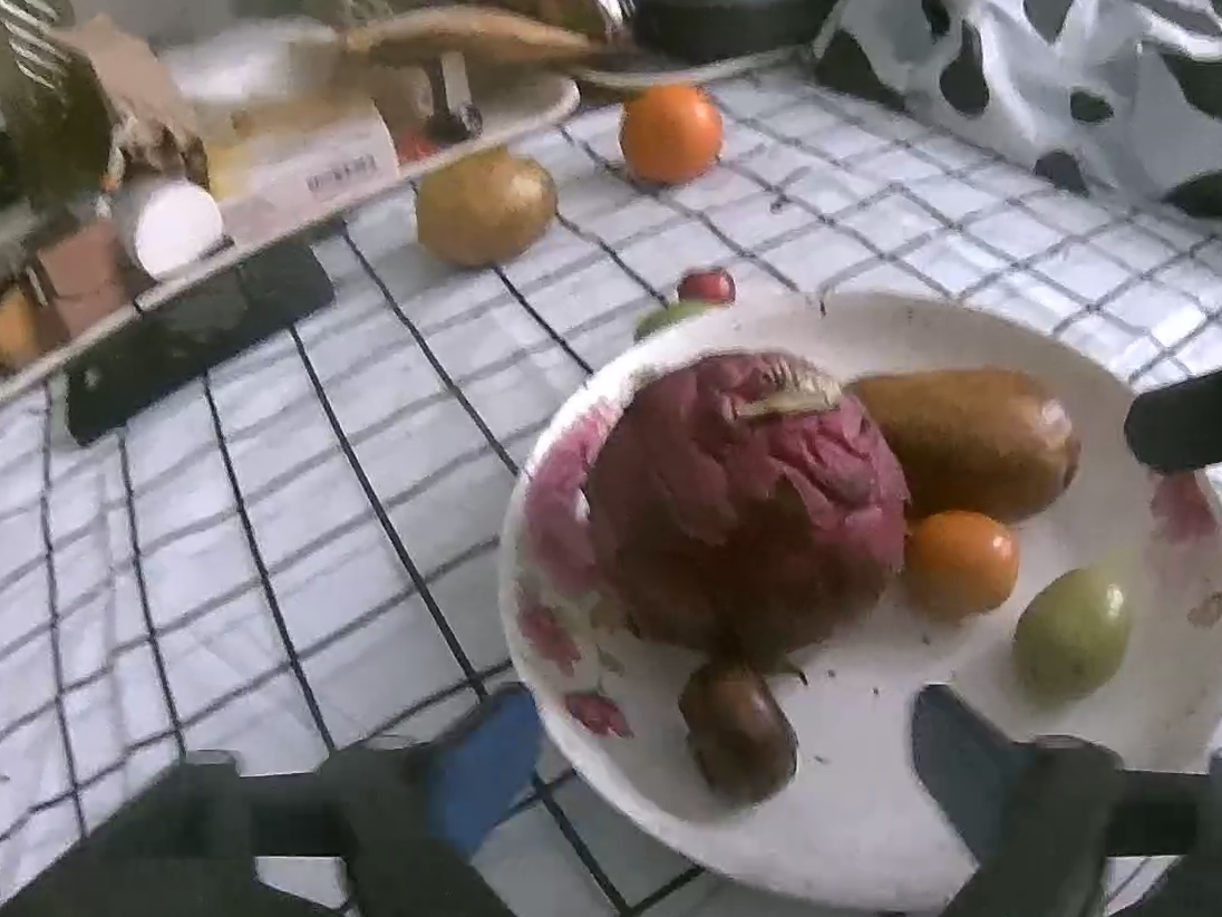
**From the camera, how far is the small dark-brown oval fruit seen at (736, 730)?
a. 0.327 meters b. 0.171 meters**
b

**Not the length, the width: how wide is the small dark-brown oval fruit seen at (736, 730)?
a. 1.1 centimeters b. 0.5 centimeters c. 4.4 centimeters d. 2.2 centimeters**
d

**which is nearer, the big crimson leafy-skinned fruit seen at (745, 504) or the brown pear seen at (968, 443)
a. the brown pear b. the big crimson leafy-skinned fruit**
b

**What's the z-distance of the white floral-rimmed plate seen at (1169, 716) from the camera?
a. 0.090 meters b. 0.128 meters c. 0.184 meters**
c

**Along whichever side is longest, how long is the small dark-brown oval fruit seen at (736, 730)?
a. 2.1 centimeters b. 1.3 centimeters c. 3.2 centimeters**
c

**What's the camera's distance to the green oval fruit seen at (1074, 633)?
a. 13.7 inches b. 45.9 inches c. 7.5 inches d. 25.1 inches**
c

